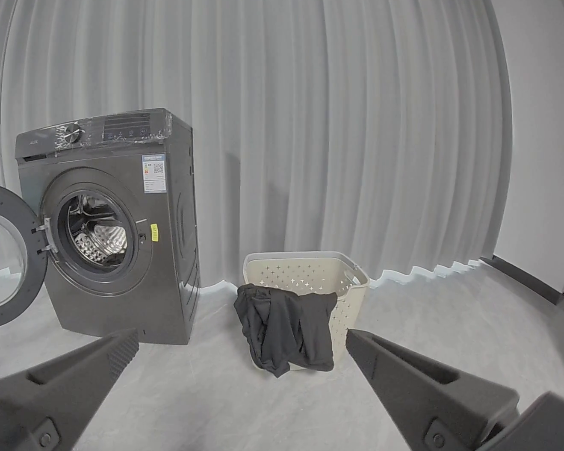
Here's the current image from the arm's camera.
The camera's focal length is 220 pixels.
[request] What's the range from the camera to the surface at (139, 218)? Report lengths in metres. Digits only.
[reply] 0.575
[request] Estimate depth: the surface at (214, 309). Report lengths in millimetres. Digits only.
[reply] 1006
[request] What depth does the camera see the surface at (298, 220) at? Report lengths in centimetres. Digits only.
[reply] 112.1
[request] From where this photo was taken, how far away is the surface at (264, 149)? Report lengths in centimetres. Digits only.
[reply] 104.1
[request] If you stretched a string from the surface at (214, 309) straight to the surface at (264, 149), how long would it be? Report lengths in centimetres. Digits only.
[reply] 81.7
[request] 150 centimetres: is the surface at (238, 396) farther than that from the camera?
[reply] No.
